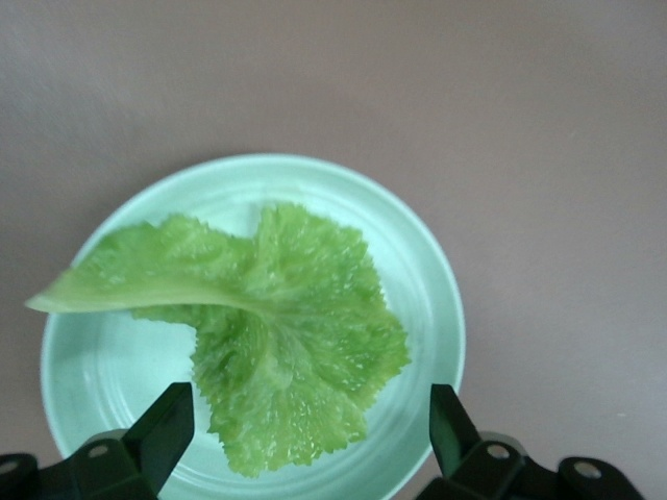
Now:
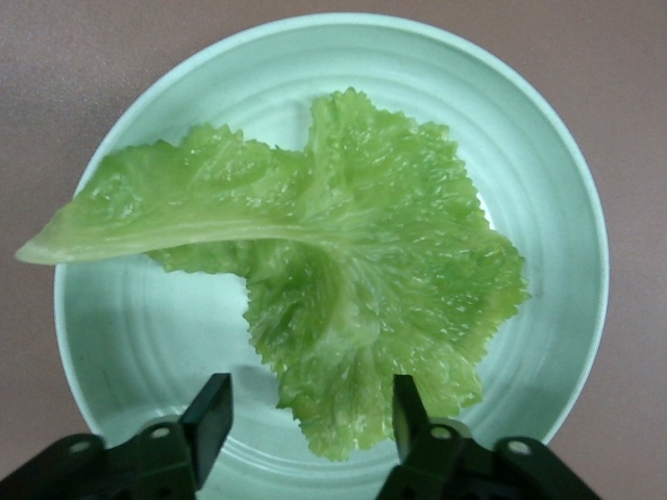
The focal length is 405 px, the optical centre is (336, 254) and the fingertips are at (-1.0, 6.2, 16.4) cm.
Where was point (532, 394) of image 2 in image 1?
[408, 434]
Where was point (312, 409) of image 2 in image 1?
[234, 435]
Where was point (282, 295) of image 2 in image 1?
[223, 344]
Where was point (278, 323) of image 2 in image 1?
[217, 365]
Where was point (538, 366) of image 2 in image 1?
[414, 413]
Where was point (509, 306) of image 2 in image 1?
[395, 367]
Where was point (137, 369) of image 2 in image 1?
[97, 393]
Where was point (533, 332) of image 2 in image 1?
[413, 388]
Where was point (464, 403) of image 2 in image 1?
[351, 439]
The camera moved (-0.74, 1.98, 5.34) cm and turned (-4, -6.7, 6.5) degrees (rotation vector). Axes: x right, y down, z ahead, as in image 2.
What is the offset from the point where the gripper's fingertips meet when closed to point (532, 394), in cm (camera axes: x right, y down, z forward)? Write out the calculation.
Match in image 1: (408, 434)
Lens distortion: small
Without the rotation = (408, 434) rotated by (4, 6.7, -6.5) degrees = (474, 394)
Parallax in x = 474 - 532 = -58 px
Pixels from centre = 474 - 336 = 138 px
Depth = (focal length * move right - pixels from centre * move ahead) / parallax = (405 * (-0.74) - 138 * 5.34) / (-58) = (-299.7 - 736.92) / (-58) = -1036.62 / (-58) = 17.9 cm
Right of the camera = (x - centre x) * depth / focal length = (532 - 336) * 17.9 / 405 = 8.7 cm
Down from the camera = (y - centre y) * depth / focal length = (394 - 254) * 17.9 / 405 = 6.2 cm
Offset = (right, down, depth) - fingertips = (8.7, 6.2, 17.9) - (-1.0, 6.2, 16.4) = (9.7, 0.0, 1.5) cm
Would closing now pinch that exact spot? no
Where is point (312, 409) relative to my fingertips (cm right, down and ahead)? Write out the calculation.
Match in image 1: (234, 435)
Lens distortion: small
Without the rotation = (234, 435) rotated by (4, 6.7, -6.5) degrees = (304, 406)
Parallax in x = 304 - 312 = -8 px, too small to triangulate
Depth by eye ~ 14.1 cm
Right of the camera = (x - centre x) * depth / focal length = (312 - 336) * 14.1 / 405 = -0.8 cm
Down from the camera = (y - centre y) * depth / focal length = (409 - 254) * 14.1 / 405 = 5.4 cm
Offset = (right, down, depth) - fingertips = (-0.8, 5.4, 14.1) - (-1.0, 6.2, 16.4) = (0.2, -0.8, -2.3) cm
Would closing now pinch that exact spot? yes
